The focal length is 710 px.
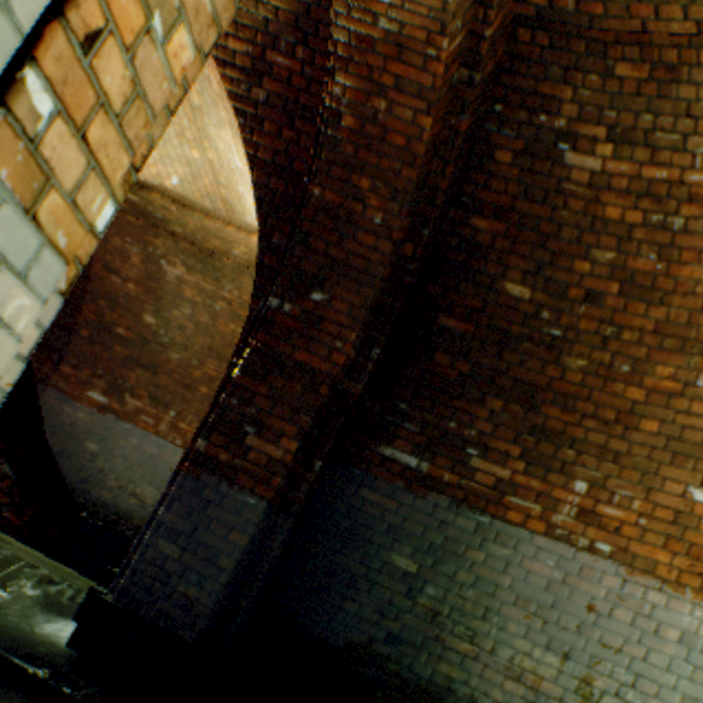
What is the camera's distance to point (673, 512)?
4.66 m

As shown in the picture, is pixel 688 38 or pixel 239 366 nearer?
pixel 688 38

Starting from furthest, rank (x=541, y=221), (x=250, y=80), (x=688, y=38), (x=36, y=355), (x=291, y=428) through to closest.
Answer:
(x=36, y=355) > (x=250, y=80) > (x=541, y=221) > (x=291, y=428) > (x=688, y=38)

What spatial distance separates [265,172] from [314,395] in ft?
6.46

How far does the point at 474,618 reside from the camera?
4.81m

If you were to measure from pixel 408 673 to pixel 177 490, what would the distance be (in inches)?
83.4

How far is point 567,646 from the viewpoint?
14.8 feet

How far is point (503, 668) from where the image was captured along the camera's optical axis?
458 centimetres

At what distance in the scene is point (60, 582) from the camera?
5035 mm

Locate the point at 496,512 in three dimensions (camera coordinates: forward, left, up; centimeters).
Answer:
(514, -108, -122)

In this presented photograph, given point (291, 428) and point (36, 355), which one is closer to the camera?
point (291, 428)

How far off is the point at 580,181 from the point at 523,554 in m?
2.56

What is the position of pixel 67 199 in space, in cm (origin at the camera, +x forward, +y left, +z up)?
(145, 56, 28)

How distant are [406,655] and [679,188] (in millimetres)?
3570

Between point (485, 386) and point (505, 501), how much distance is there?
2.96ft

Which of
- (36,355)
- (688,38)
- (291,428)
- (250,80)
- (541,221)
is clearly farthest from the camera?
(36,355)

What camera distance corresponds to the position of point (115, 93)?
1.49 m

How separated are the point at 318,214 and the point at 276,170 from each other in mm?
940

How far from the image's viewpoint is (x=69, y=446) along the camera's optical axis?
10901 millimetres

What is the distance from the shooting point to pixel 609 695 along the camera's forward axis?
13.9 ft

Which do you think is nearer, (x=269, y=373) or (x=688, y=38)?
(x=688, y=38)

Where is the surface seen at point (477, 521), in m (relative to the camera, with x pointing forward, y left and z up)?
(5.15, -0.94, -1.29)

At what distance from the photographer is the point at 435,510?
5252 millimetres
